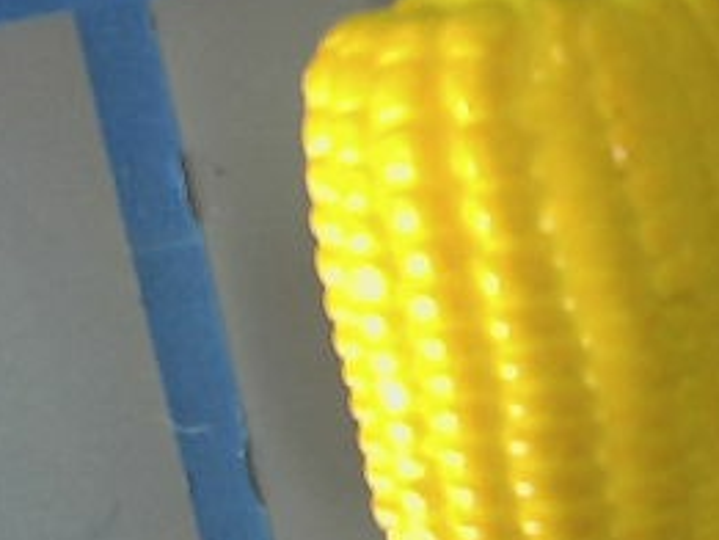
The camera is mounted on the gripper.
Operator: Tell me which of the point at x=312, y=411 and the point at x=541, y=296 is more distant from the lens.
Robot: That would be the point at x=312, y=411.
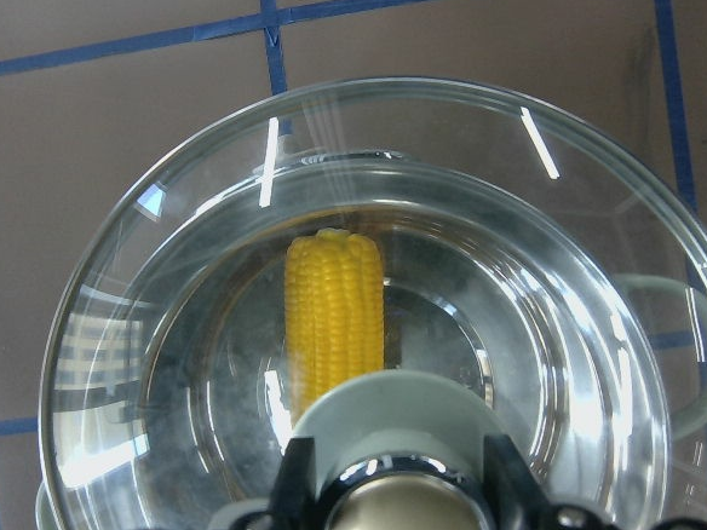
Operator: Tell me which of the point at x=254, y=293 and the point at x=340, y=183 is more distant from the lens.
Robot: That would be the point at x=254, y=293.
